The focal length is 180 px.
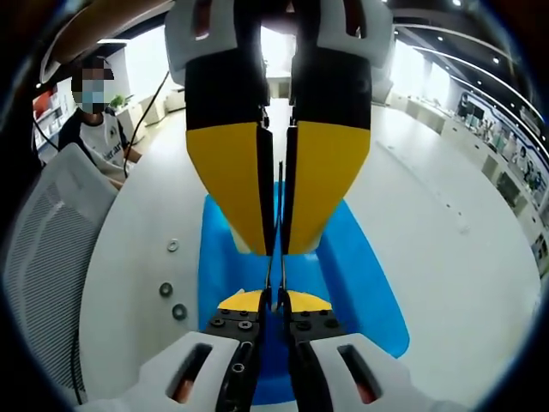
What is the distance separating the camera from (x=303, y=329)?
65 mm

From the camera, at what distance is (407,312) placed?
0.120 m

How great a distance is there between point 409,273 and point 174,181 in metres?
0.352

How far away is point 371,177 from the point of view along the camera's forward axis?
0.876ft

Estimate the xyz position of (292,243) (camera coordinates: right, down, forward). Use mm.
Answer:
(6, 12, 63)

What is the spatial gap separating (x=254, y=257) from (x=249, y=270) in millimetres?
14

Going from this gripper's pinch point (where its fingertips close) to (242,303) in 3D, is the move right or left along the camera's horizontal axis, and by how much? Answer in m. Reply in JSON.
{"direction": "left", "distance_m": 0.022}

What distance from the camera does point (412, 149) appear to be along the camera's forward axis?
1.202 feet

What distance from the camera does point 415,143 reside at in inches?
15.82

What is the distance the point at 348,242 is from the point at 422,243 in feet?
0.433

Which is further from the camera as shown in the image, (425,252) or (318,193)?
(425,252)

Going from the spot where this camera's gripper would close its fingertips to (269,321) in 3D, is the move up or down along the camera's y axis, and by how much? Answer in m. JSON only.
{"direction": "down", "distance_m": 0.027}

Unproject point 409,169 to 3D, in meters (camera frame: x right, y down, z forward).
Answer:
(0.274, -0.083, 0.292)

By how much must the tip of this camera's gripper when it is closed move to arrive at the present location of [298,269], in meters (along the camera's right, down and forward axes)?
(0.016, -0.007, 0.033)

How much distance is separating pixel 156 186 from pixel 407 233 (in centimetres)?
38.2

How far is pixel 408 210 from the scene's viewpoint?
21.3 cm

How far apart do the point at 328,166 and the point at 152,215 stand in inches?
9.80

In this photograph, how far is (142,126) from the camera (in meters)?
2.537

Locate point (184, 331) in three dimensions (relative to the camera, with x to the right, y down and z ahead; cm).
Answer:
(-8.0, 10.5, 11.5)

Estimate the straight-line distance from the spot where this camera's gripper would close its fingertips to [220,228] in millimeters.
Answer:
81

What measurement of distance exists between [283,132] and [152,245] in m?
0.340

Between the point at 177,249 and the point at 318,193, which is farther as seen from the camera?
the point at 177,249

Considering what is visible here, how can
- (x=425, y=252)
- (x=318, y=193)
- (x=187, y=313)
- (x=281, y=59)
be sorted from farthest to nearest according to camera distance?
(x=281, y=59)
(x=425, y=252)
(x=187, y=313)
(x=318, y=193)

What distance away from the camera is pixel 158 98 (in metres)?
2.786

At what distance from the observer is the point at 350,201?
22.7 cm

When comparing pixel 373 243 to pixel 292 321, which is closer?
pixel 292 321

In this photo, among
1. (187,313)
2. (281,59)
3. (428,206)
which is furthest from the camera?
(281,59)
